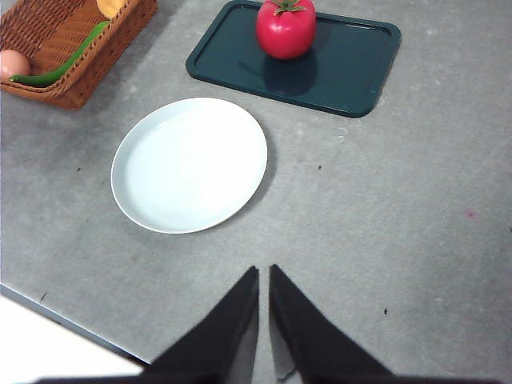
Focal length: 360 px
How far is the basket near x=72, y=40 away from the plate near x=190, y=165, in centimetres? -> Approximately 33.2 cm.
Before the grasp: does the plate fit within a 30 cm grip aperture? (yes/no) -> Yes.
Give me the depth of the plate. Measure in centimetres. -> Approximately 43.4 cm.
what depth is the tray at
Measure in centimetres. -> Approximately 47.0 cm.
